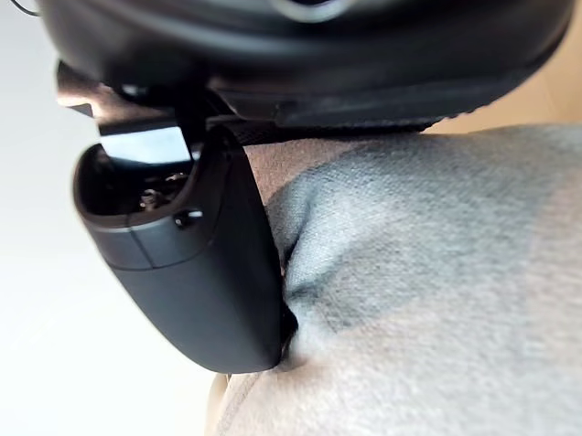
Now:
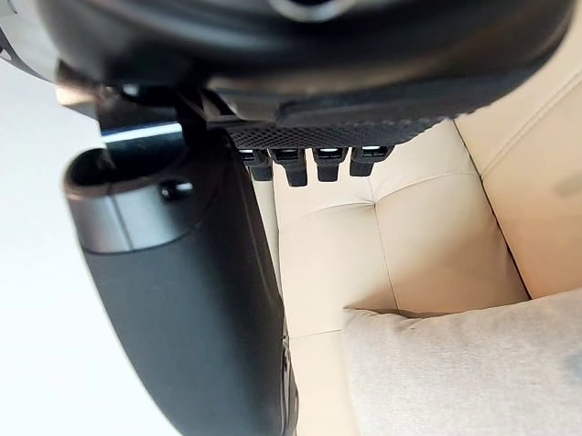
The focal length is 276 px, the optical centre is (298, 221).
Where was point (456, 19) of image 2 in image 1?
on the gripper
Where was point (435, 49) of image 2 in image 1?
on the gripper
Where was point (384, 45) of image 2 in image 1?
on the gripper
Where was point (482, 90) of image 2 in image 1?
on the gripper
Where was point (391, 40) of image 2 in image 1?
on the gripper
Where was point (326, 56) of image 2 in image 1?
on the gripper
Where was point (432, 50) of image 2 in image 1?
on the gripper
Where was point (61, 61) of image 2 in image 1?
on the gripper
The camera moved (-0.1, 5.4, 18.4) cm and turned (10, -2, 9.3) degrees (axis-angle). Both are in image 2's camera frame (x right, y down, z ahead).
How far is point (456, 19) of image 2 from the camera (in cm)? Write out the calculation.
Match in image 1: it moves with the camera, so can't triangulate
Estimated depth ≈ 4.2 cm
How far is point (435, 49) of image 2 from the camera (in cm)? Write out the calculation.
Match in image 1: it moves with the camera, so can't triangulate
Estimated depth ≈ 4.5 cm
